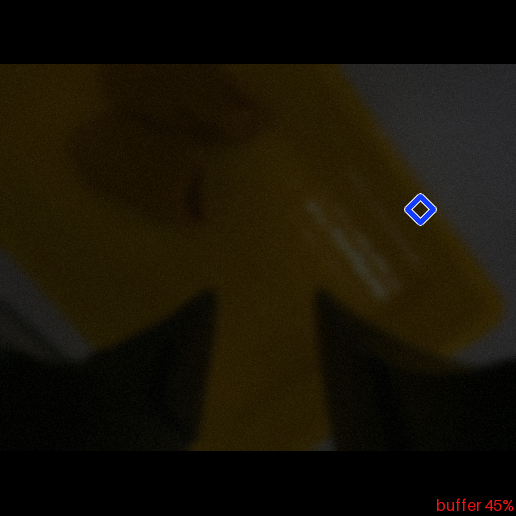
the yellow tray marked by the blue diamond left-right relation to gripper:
right
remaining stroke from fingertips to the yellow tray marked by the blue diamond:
75 mm
